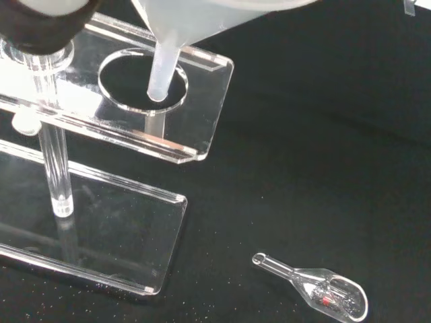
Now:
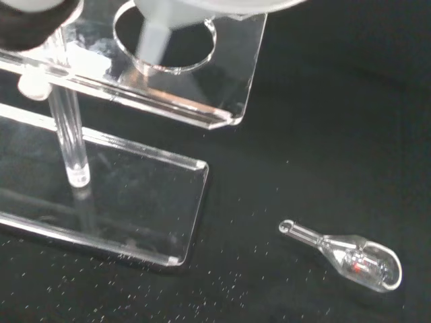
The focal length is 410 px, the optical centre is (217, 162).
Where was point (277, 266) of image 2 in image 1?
[249, 298]
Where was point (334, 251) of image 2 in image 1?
[304, 284]
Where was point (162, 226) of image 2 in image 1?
[140, 256]
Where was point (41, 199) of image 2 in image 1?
[25, 228]
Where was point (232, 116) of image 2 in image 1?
[198, 153]
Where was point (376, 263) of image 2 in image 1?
[344, 296]
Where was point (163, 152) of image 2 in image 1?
[145, 186]
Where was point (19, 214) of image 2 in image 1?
[4, 242]
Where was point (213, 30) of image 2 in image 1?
[185, 78]
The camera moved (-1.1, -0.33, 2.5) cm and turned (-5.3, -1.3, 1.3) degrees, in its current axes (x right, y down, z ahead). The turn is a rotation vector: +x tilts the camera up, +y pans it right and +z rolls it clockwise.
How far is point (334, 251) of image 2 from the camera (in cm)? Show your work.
In image 1: (304, 284)
Lens distortion: small
Corrected for the turn = (304, 284) rotated by (5.3, 1.3, -1.3) degrees = (314, 242)
Shift in x = 314 - 334 = -20 px
Pixels from centre = 314 - 217 = 97 px
Depth = (focal length × move right - pixels from centre × move ahead) / shift = (410 × (-1.1) - 97 × 2.5) / (-20) = (-451 - 242.5) / (-20) = -693.5 / (-20) = 34.7 cm
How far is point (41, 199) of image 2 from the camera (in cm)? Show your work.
In image 1: (25, 228)
Lens distortion: small
Corrected for the turn = (25, 228) rotated by (5.3, 1.3, -1.3) degrees = (39, 193)
Shift in y = 193 - 199 = -6 px, too small to triangulate
Estimated depth ≈ 32.8 cm
